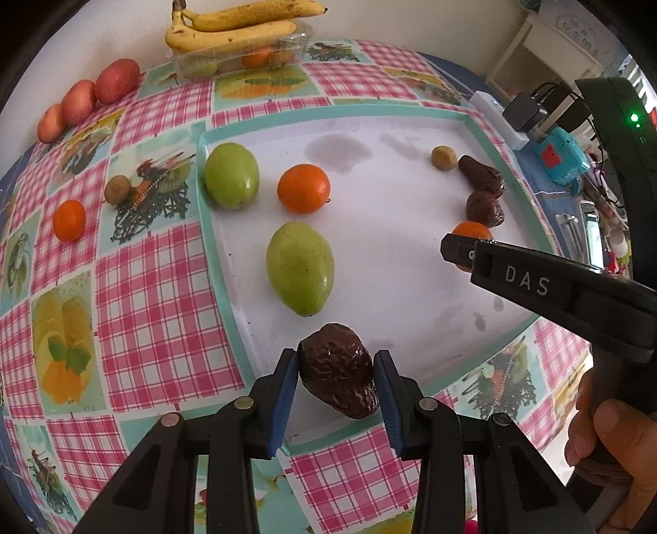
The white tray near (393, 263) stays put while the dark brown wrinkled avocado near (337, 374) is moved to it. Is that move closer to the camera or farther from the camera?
farther
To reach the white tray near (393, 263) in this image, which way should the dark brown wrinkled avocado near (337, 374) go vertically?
up
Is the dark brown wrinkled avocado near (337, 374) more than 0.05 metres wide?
No.
